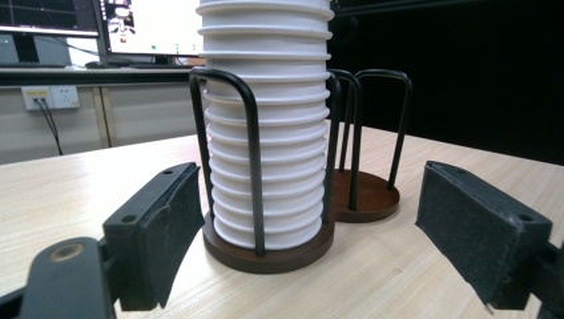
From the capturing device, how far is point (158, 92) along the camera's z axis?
1431mm

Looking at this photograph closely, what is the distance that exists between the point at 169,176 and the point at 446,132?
4.134 feet

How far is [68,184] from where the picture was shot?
31.8 cm

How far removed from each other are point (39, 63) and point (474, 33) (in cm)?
192.9

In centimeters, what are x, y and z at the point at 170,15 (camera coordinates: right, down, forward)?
(-62.8, -81.6, 161.9)

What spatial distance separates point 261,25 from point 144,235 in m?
0.12

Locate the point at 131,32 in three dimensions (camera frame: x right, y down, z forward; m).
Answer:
(-0.812, -0.684, 1.539)

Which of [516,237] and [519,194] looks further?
[519,194]

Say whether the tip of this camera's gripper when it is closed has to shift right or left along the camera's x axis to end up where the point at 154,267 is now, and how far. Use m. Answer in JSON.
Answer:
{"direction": "left", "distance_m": 0.040}

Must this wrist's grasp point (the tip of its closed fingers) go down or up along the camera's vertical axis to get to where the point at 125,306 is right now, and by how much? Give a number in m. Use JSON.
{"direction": "down", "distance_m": 0.028}

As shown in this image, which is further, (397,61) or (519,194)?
(397,61)

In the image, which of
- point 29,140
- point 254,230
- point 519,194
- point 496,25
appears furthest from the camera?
point 29,140

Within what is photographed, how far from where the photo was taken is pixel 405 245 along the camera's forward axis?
0.23 m

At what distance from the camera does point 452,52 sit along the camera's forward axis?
1.06 metres

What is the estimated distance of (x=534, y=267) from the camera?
64 millimetres

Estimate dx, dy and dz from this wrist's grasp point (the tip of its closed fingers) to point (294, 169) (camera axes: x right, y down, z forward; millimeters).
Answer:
(-2, -1, 72)

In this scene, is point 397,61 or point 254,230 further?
point 397,61

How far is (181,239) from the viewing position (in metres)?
0.08

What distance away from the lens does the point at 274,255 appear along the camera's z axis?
0.639 ft

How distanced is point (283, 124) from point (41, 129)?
1407 mm

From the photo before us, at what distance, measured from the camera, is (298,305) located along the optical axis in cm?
17.0

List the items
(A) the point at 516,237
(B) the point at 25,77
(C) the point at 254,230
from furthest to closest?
(B) the point at 25,77 > (C) the point at 254,230 > (A) the point at 516,237

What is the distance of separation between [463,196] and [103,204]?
0.983 feet

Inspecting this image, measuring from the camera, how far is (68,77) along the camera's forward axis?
91.3cm

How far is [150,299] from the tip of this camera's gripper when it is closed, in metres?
0.07

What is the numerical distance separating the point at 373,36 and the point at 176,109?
3.382ft

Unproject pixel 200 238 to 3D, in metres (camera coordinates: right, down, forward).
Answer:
(-0.065, 0.062, 0.228)
